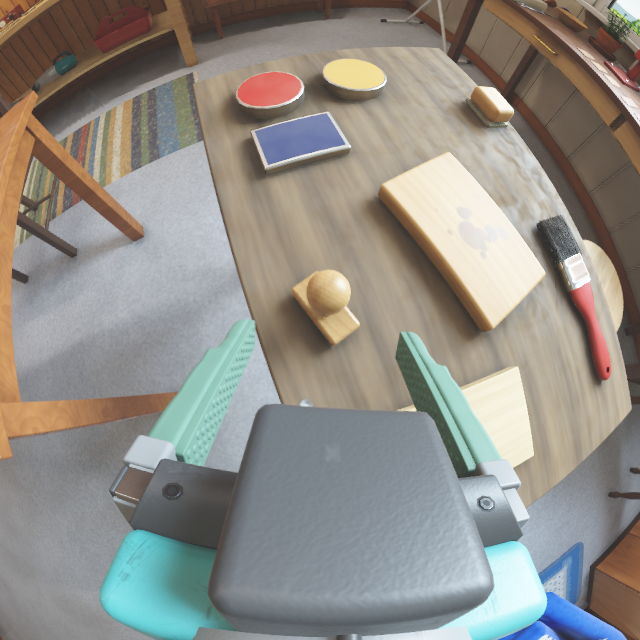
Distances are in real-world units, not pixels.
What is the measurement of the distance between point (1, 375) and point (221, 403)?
49.5 cm

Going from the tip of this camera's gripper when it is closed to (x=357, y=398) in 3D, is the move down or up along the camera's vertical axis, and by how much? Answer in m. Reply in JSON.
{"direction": "down", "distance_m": 0.059}

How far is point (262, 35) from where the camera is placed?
1.334 m

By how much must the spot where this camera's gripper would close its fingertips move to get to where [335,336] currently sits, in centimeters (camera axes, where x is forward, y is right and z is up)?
(8.3, 0.9, -0.3)

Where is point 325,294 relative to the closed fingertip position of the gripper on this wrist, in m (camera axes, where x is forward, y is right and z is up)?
(0.029, 0.000, 0.028)

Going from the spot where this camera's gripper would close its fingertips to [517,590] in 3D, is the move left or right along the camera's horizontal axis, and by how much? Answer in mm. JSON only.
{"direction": "right", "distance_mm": 31}

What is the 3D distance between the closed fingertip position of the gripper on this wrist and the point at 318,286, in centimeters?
4.6

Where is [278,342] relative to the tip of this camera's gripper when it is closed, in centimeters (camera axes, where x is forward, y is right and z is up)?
(9.8, -4.1, -0.9)

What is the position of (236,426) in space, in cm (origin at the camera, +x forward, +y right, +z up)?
(93.2, -27.8, -35.4)

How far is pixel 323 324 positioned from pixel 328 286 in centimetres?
6.2

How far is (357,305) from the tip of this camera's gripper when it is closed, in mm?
113

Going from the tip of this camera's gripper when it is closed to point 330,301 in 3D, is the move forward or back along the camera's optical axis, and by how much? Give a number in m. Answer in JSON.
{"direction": "forward", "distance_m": 0.031}

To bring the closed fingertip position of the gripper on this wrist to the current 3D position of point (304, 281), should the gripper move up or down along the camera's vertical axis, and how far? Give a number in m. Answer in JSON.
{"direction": "up", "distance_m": 0.044}

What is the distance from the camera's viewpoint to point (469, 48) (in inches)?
50.44

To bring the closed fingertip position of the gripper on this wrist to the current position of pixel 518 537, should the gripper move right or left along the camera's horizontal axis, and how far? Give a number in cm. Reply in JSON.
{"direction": "right", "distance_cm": 3.7}

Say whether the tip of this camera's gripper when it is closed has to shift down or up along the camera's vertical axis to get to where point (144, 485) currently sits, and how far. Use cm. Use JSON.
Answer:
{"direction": "down", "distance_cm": 3.0}

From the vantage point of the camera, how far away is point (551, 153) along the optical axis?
1200 mm

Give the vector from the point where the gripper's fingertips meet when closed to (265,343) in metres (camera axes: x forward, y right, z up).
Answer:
(0.098, -0.053, -0.010)

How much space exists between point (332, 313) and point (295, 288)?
6.2 centimetres

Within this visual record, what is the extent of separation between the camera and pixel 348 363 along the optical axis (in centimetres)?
26.4
